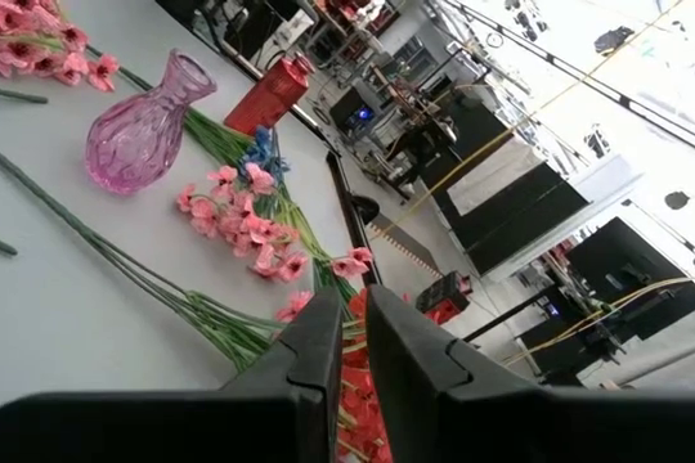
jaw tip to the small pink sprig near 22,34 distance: 13 in
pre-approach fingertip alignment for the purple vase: 5 in to the left and 1 in up
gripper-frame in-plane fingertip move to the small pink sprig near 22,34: 9 in to the left and 3 in up
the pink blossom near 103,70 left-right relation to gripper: Left
